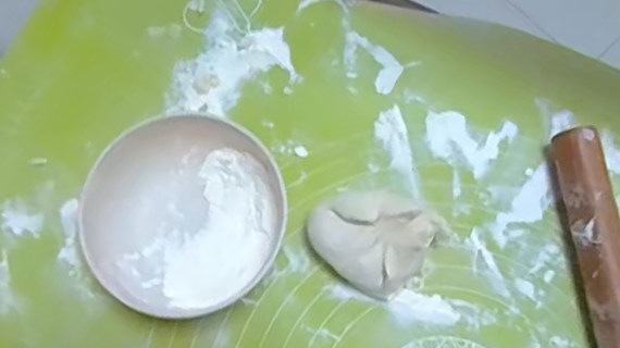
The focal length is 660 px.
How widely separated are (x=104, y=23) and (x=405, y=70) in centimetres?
19.9

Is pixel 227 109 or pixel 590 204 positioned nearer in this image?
pixel 590 204

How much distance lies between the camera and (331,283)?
15.53 inches

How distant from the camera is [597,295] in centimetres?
37.1

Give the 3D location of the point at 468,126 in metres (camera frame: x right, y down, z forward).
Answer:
(0.101, -0.030, 0.419)

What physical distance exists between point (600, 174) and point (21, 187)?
1.162 ft

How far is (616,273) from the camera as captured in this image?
370 millimetres

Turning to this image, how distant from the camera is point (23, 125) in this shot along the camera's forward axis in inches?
16.65

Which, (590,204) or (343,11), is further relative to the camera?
(343,11)

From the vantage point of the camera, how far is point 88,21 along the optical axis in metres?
0.430

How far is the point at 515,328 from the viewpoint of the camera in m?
0.387

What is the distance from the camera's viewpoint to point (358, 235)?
36.8 centimetres

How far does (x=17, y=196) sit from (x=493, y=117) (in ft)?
1.001

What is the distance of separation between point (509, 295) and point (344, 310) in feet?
0.325

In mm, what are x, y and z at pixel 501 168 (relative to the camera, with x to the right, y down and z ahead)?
(121, -4, 412)

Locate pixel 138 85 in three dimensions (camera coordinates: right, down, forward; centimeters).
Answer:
(-11.2, -5.8, 42.8)

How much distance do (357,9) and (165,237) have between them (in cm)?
19.0

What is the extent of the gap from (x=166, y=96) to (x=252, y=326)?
15.8 cm

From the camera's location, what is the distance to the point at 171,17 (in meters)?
0.432

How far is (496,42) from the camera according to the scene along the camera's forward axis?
0.434m
